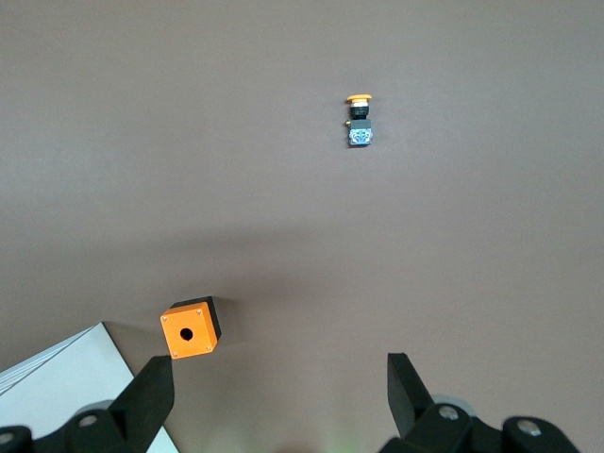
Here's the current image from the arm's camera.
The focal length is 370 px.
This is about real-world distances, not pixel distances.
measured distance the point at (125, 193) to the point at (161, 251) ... 11.7 cm
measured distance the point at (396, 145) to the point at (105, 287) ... 57.1 cm
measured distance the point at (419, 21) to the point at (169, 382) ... 62.5 cm
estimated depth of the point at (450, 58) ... 58.1 cm
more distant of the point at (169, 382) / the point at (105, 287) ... the point at (105, 287)
